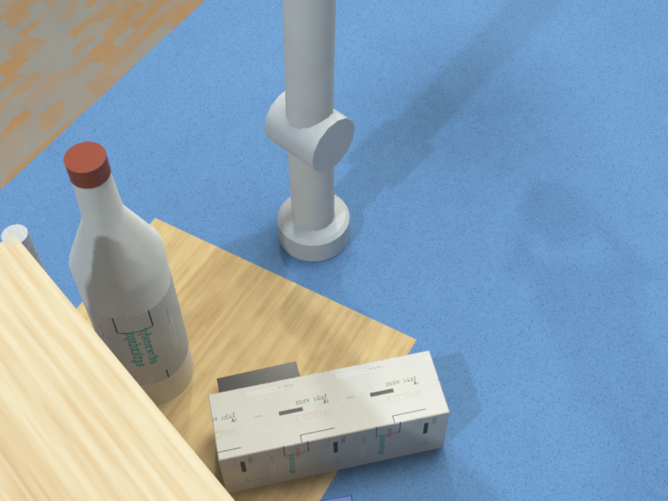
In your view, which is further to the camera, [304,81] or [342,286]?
[342,286]

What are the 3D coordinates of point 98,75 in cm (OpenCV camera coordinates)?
(-58.2, -43.2, 234.1)

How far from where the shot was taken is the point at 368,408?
80.7cm

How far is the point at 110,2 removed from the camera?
8.237ft

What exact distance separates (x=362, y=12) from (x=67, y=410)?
81.2 centimetres

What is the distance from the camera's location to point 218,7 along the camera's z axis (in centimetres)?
123.6

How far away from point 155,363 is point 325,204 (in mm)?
233

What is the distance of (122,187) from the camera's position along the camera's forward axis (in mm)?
1051

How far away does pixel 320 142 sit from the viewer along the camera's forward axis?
0.845 meters

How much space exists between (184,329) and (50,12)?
6.146 feet

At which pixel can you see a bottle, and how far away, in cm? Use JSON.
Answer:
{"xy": [126, 280], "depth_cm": 73.7}

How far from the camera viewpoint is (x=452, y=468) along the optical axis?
0.847m

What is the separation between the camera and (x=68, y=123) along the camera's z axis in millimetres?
2243

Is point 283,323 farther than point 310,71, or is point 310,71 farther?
point 283,323

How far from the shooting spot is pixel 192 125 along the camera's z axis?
1.107 metres

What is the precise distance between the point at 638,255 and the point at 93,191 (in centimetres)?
57.9

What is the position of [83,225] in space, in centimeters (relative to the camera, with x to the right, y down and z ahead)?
(-19.0, -1.9, 71.9)

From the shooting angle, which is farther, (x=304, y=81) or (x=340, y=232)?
(x=340, y=232)
